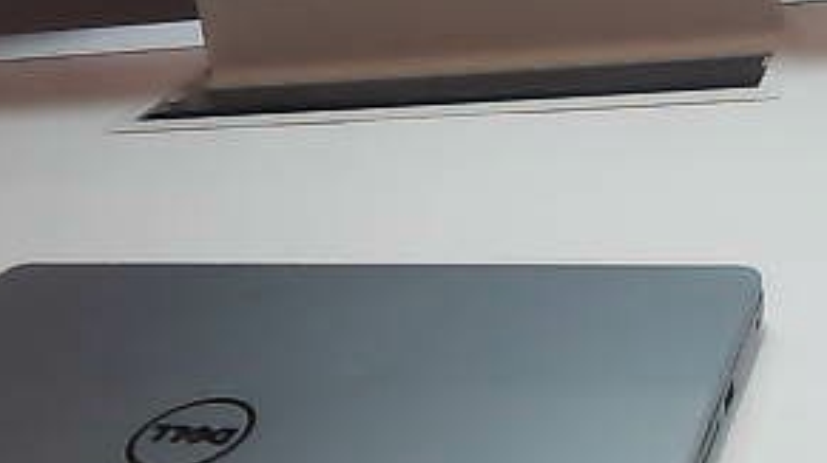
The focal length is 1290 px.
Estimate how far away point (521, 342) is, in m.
0.425
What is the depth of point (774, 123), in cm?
60.9
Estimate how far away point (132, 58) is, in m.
0.887
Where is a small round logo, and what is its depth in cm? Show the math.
Pixel: (191, 436)
Edge pixels: (126, 456), (253, 414)
Apparent span = √((253 - 126)² + (456 - 414)²) = 134 px
True span ≈ 4.0 cm
Distance from the camera = focal length × true span / apparent span = 1290 × 4.0 / 134 = 38.5 cm
